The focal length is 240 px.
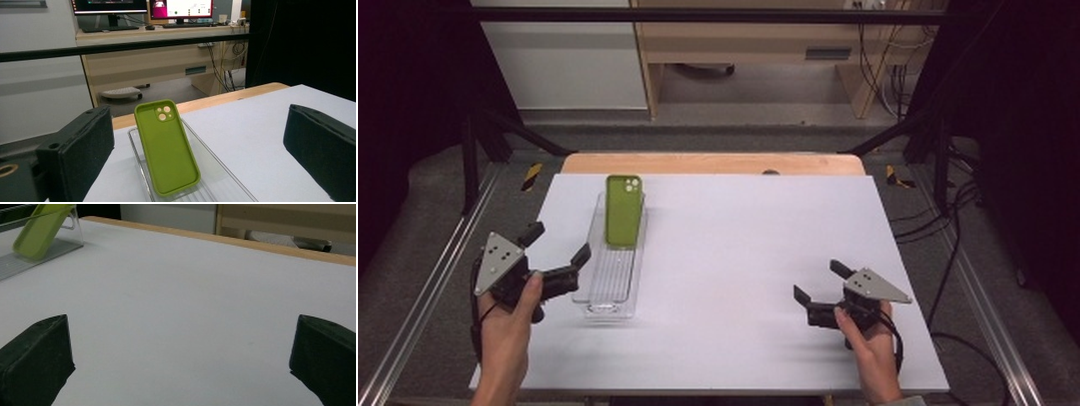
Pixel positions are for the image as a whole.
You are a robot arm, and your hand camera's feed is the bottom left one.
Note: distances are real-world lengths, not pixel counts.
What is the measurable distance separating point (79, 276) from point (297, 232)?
129.4 centimetres

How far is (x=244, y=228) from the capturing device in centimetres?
144.3

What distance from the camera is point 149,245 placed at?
1.402ft

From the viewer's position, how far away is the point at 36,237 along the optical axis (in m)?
0.353

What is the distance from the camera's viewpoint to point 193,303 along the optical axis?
0.901 feet

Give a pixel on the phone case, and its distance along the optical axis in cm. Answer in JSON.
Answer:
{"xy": [45, 219], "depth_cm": 35.7}

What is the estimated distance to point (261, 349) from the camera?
0.215 m

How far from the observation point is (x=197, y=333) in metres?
0.234

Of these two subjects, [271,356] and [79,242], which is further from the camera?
[79,242]

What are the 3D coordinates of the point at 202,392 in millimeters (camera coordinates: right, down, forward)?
(18, 66, 179)

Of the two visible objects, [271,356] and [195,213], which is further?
[195,213]

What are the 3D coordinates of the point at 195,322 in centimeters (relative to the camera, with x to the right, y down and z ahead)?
(1.7, 1.8, 24.8)

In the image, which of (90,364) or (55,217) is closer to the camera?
(90,364)

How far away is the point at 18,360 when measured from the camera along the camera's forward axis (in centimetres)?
5.7

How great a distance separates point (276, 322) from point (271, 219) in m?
1.263

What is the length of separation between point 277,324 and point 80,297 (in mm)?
228

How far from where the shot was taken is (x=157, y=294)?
0.293m

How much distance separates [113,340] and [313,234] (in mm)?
1354
